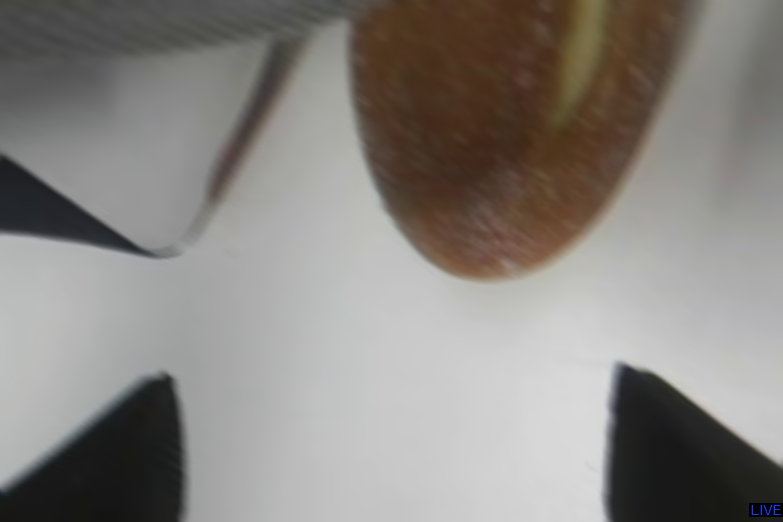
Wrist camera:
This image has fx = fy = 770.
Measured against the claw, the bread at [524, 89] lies right.
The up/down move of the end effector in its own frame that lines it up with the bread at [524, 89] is 45 mm up.
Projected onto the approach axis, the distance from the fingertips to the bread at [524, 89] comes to 36 mm.
